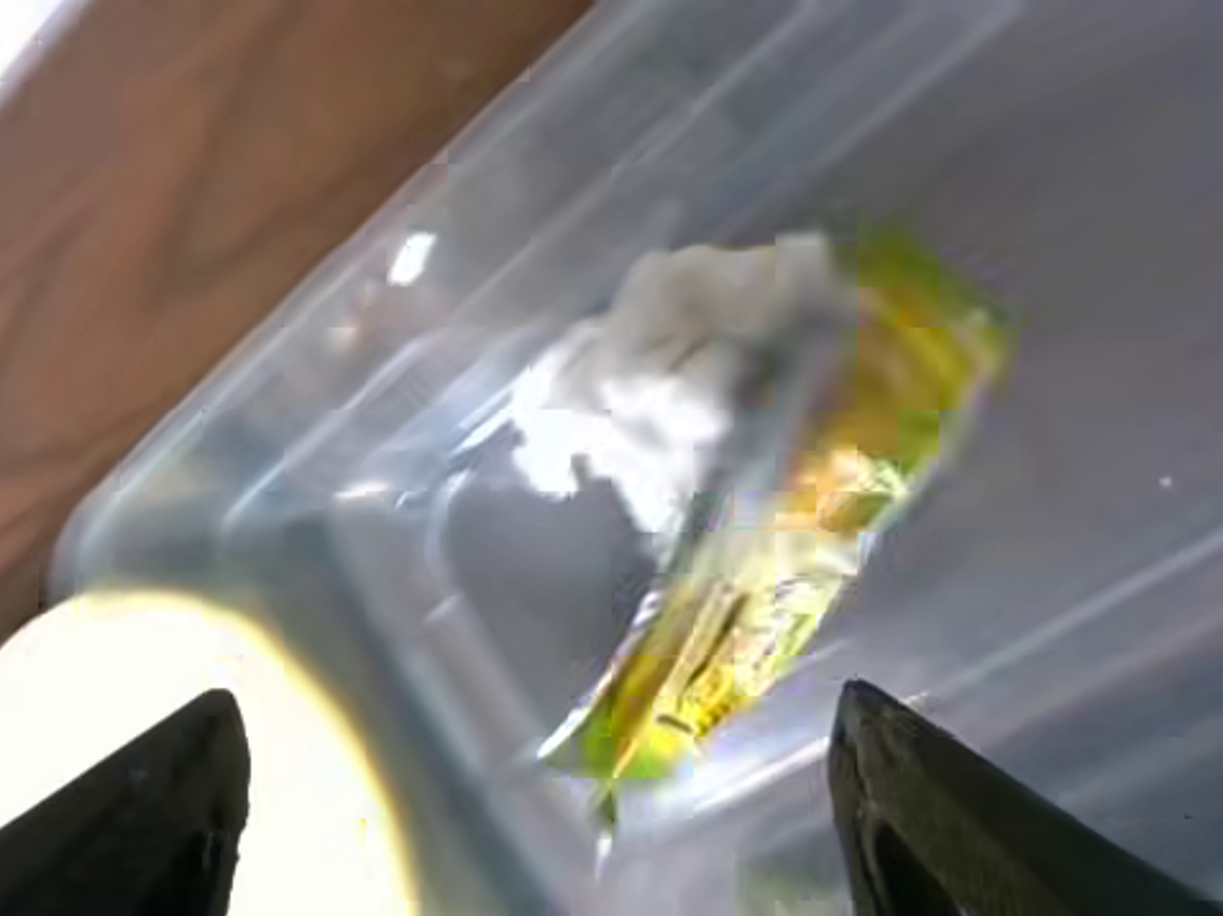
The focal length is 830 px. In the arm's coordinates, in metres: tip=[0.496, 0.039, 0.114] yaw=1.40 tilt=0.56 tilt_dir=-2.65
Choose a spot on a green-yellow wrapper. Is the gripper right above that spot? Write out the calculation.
Green-yellow wrapper: at (784, 602)
Where the gripper would land: (673, 624)
Gap right in the picture ~ 0.022 m
Gap up in the picture ~ 0.005 m
Picture right, in the arm's axes = (cos(yaw), sin(yaw)) = (cos(1.40), sin(1.40)) = (0.170, 0.985)
Picture up, in the arm's axes = (-sin(yaw), cos(yaw)) = (-0.985, 0.170)
Move = gap right * picture right + gap up * picture up = 0.022 * (0.170, 0.985) + 0.005 * (-0.985, 0.170) = (-0.001, 0.023) m
Goal = tip + move = (0.496, 0.039) + (-0.001, 0.023) = (0.495, 0.062) m
Length of the move = sqrt((-0.001)**2 + 0.023**2) = 0.023 m
Lined up (within 0.02 m)? 0.023 >= 0.02, so no
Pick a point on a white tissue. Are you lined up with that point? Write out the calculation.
White tissue: at (671, 385)
Where the gripper would land: (673, 624)
Gap right in the picture ~ 0.000 m
Gap up in the picture ~ 0.051 m
Picture right, in the arm's axes = (cos(yaw), sin(yaw)) = (cos(1.40), sin(1.40)) = (0.170, 0.985)
Picture up, in the arm's axes = (-sin(yaw), cos(yaw)) = (-0.985, 0.170)
Move = gap right * picture right + gap up * picture up = 0.000 * (0.170, 0.985) + 0.051 * (-0.985, 0.170) = (-0.050, 0.009) m
Goal = tip + move = (0.496, 0.039) + (-0.050, 0.009) = (0.446, 0.048) m
Length of the move = sqrt((-0.050)**2 + 0.009**2) = 0.051 m
Lined up (within 0.02 m)? 0.051 >= 0.02, so no
